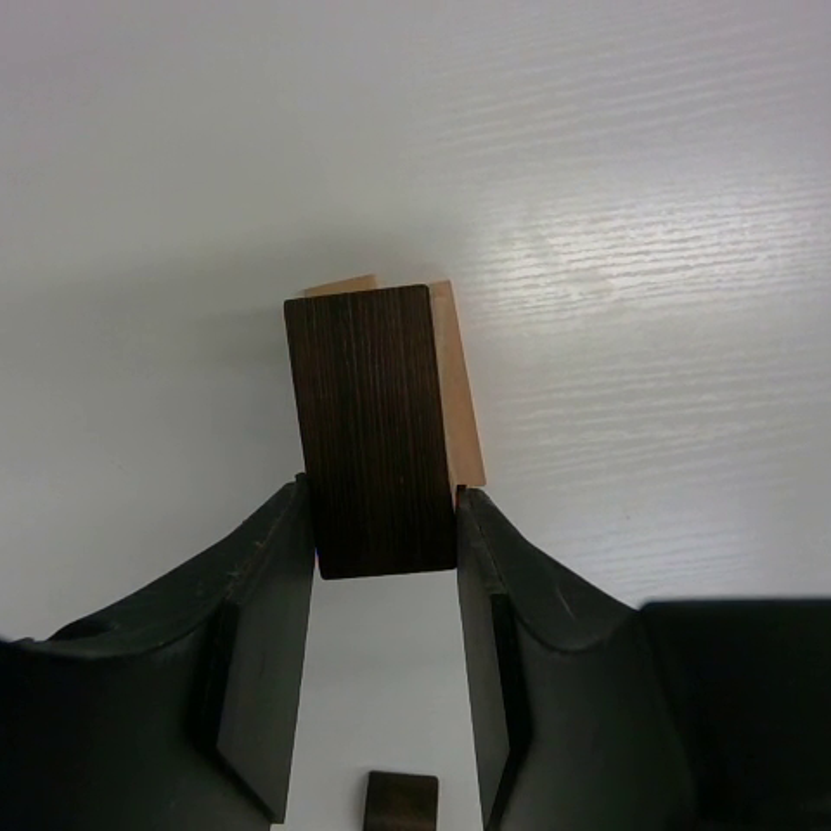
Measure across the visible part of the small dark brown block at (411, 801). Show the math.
Actual size ≈ 2.9 cm
Opposite edges: (366, 801), (437, 801)
Apparent size = 437 − 366 = 71 px
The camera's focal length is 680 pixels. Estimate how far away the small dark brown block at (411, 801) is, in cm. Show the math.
Depth = focal length × actual size / apparent size = 680 × 2.9 / 71 = 27.8 cm
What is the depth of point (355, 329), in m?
0.134
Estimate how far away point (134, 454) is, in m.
0.263
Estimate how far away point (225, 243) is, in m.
0.247
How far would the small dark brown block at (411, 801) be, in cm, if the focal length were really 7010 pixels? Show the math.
Depth = focal length × actual size / apparent size = 7010 × 2.9 / 71 = 286.3 cm
